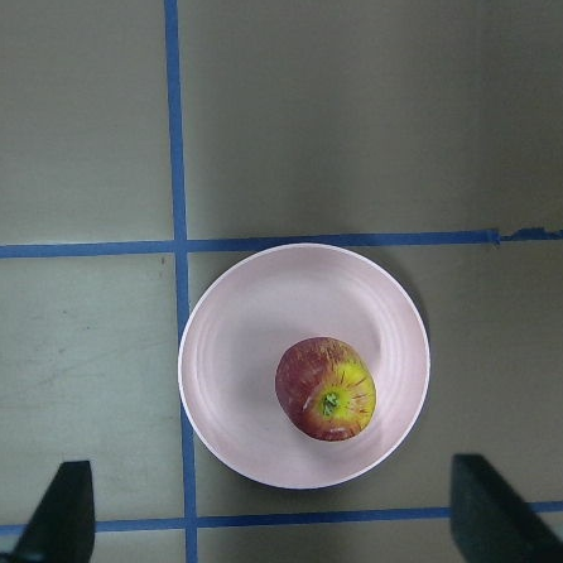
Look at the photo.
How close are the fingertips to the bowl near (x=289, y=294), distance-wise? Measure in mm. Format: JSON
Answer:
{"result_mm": 313}
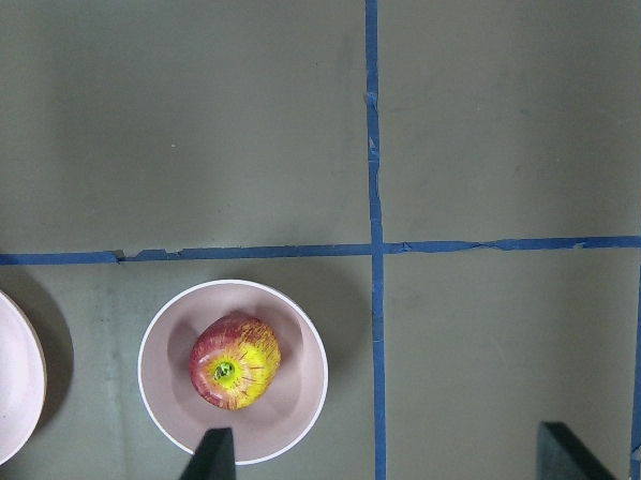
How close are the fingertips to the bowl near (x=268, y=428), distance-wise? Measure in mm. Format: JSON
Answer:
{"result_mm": 288}
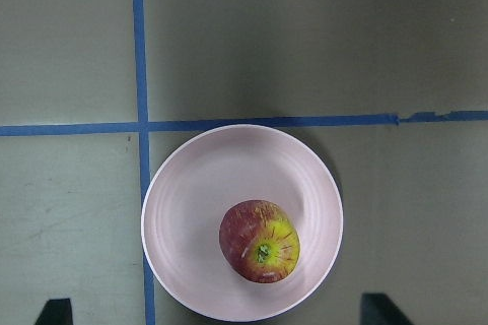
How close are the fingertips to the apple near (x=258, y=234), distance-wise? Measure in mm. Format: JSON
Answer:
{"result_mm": 260}
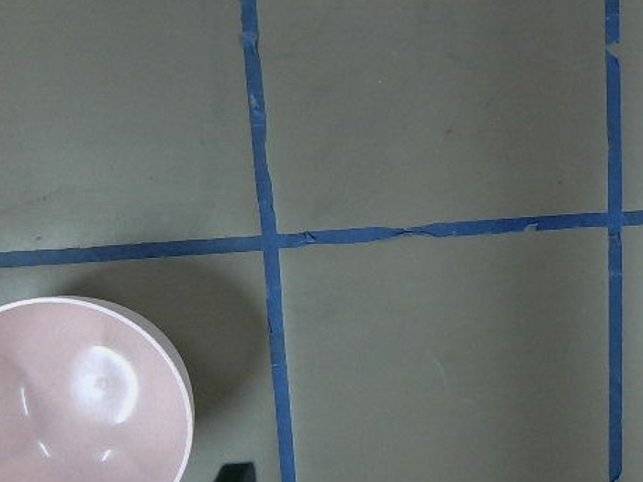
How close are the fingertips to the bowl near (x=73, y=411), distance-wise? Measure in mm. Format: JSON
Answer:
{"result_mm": 362}
